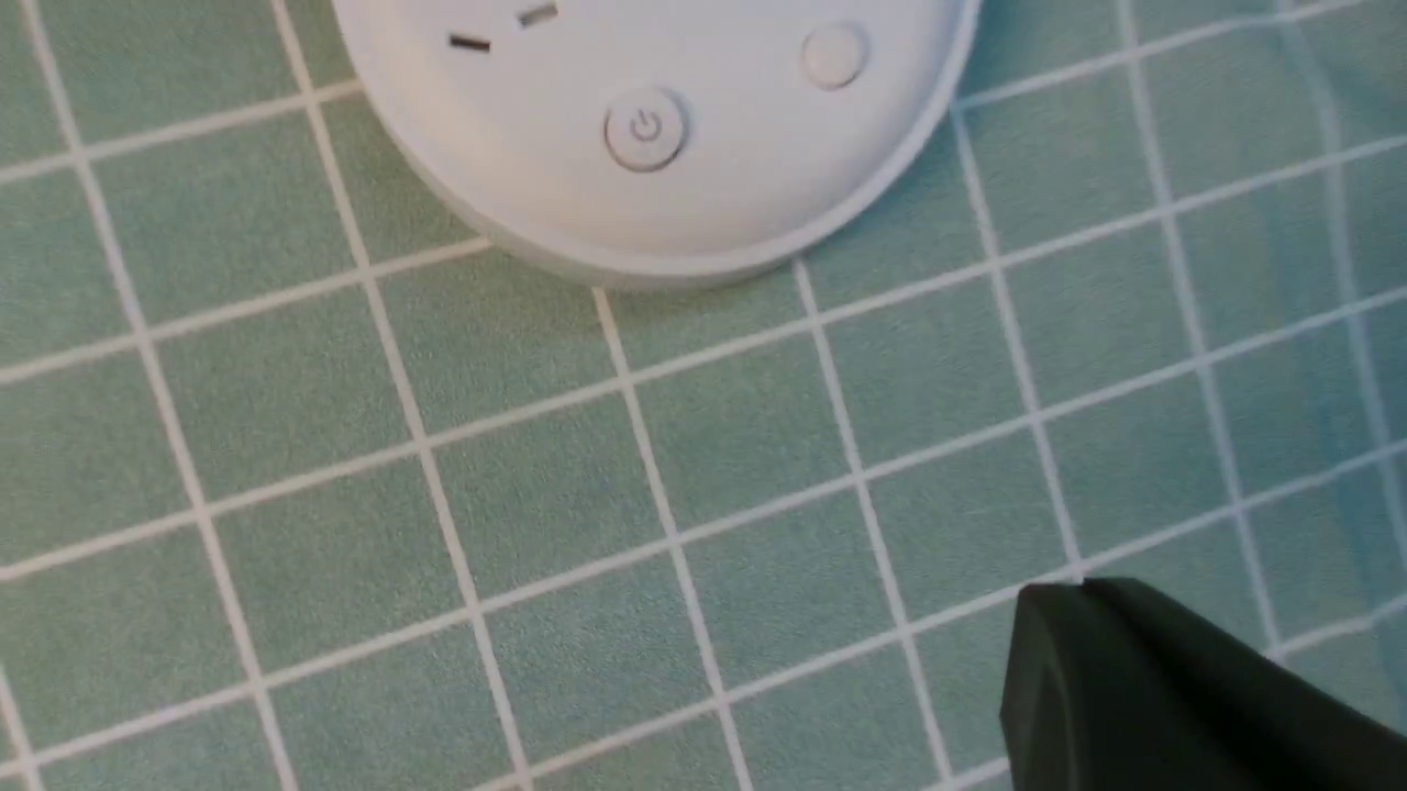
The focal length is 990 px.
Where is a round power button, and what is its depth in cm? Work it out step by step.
Location: (646, 129)
Edge pixels: (645, 88), (645, 171)
Size in the image = 171 − 88 = 83 px
Actual size ≈ 1.5 cm
Distance = focal length × actual size / size in the image = 990 × 1.5 / 83 = 17.9 cm
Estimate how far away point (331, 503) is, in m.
0.212
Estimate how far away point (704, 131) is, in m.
0.190
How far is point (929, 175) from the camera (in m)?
0.232
